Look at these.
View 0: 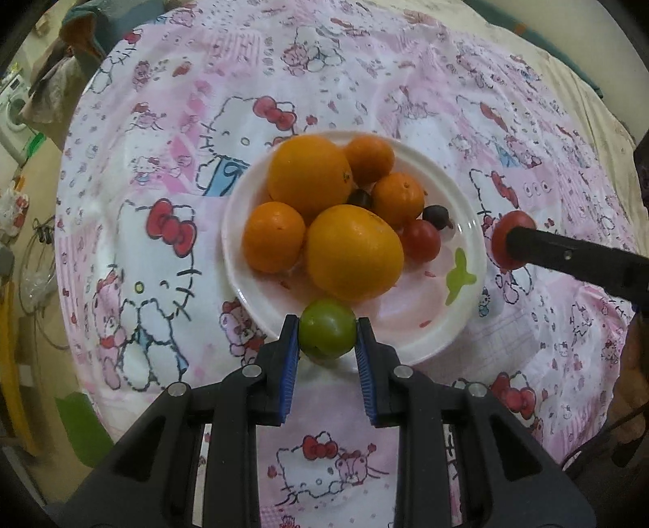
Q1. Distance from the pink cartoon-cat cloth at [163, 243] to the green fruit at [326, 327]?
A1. 125 mm.

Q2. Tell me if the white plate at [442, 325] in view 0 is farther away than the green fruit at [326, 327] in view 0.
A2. Yep.

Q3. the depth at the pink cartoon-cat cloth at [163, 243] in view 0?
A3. 144 mm.

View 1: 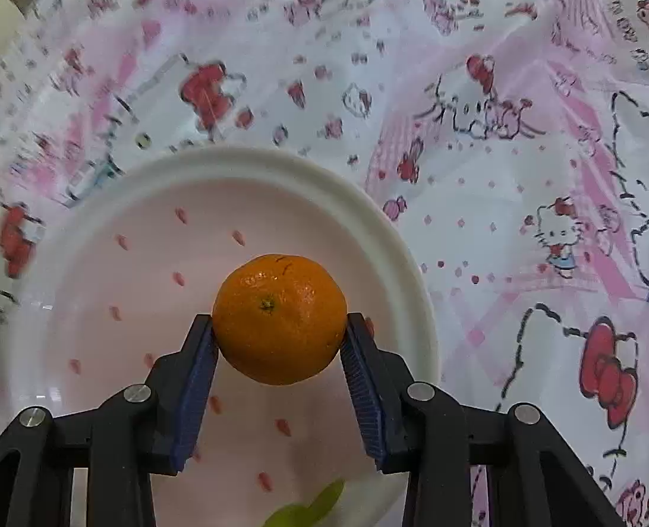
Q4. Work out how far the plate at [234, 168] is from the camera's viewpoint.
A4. 165 mm.

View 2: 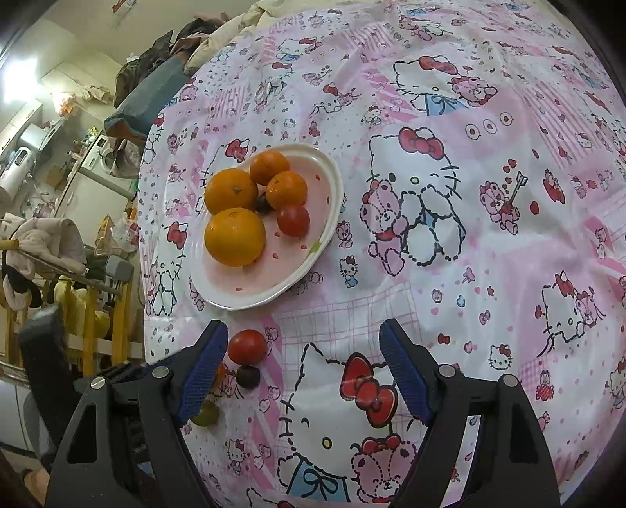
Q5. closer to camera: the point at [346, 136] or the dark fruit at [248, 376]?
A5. The dark fruit at [248, 376].

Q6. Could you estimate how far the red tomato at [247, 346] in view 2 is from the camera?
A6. 195 mm.

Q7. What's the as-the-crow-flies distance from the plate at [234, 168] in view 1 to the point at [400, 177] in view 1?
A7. 79 mm.

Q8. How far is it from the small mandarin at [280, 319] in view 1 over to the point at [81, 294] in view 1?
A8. 129 mm.

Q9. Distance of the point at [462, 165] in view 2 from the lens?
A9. 162 mm.

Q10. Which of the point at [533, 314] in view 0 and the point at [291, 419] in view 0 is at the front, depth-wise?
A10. The point at [291, 419] in view 0.

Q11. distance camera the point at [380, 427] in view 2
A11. 122 mm.

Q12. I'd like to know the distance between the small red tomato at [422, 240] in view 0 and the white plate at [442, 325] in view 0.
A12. 62 mm.

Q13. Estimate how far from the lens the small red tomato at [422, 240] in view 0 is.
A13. 172 mm.

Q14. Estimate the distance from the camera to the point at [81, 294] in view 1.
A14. 161 mm.

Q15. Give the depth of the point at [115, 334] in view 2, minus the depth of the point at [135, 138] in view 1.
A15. 903 mm.

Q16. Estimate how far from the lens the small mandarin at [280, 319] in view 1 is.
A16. 101 mm.

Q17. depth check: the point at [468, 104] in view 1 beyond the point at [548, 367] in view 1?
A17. Yep.

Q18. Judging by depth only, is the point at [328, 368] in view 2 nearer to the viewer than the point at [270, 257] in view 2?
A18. Yep.

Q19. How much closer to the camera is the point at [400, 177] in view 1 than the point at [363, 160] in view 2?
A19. 45 mm.

